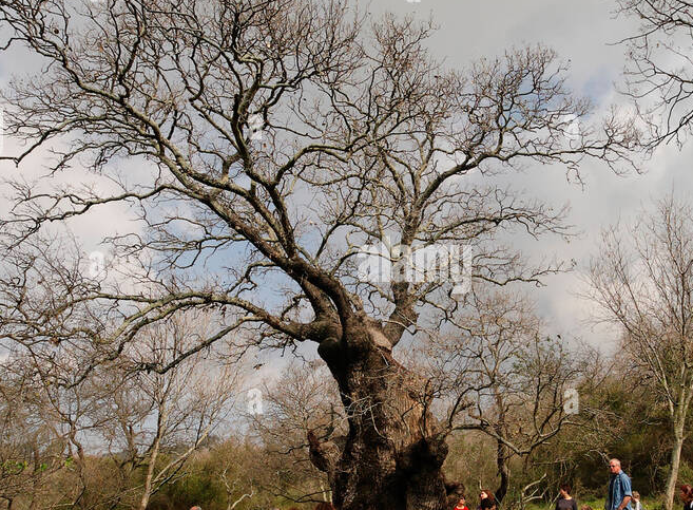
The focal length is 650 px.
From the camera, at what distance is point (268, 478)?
28862mm

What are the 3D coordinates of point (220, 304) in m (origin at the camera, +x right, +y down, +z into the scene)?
(-1.92, 0.81, 10.38)

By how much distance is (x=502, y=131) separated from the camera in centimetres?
1255

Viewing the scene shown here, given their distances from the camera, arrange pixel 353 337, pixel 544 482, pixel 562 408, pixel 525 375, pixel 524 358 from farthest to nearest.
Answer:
pixel 544 482 > pixel 524 358 > pixel 525 375 > pixel 353 337 > pixel 562 408

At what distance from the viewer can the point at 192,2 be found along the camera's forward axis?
1025 centimetres

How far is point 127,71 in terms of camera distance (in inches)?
384

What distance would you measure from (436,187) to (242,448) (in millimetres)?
22312

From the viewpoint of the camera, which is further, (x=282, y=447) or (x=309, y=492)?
(x=309, y=492)

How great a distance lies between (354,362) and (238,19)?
5308mm

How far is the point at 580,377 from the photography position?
63.8 ft

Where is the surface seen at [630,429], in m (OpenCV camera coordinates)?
(10.29, 6.29, 22.06)

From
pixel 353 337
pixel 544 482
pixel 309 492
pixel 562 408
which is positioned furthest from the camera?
pixel 309 492

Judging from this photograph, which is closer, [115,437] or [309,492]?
[115,437]

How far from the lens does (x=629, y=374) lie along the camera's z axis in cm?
2219

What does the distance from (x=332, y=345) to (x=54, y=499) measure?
1628 centimetres

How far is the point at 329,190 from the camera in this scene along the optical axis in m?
12.6

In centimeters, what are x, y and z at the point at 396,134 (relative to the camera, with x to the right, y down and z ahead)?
(96, -217, 1211)

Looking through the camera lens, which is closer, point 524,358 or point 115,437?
point 524,358

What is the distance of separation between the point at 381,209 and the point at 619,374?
51.0 feet

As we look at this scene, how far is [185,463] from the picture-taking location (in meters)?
28.0

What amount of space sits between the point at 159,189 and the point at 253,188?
4.92 ft

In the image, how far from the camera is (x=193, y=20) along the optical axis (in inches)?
400

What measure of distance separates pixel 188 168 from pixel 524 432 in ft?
33.3
